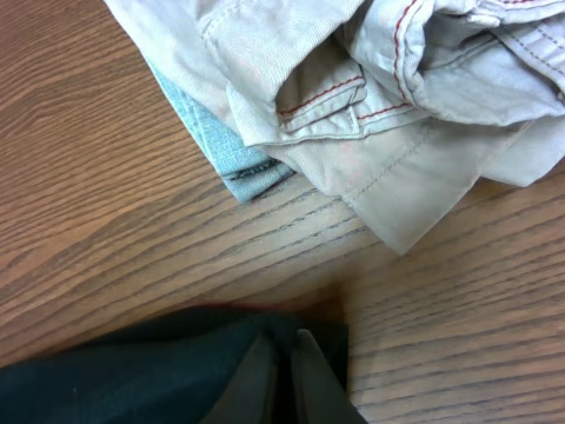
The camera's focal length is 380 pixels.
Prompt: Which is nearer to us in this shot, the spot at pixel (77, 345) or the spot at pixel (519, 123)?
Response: spot at pixel (519, 123)

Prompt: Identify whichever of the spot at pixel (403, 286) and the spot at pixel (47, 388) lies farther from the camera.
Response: spot at pixel (47, 388)

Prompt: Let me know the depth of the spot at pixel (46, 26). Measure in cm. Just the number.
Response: 25.5

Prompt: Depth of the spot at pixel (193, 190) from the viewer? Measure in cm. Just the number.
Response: 23.4

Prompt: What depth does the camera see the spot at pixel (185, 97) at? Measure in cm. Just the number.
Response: 20.7

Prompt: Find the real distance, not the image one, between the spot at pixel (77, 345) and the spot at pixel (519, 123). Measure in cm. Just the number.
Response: 27.9

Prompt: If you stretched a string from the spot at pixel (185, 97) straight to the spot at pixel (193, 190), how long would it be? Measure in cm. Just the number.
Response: 5.6

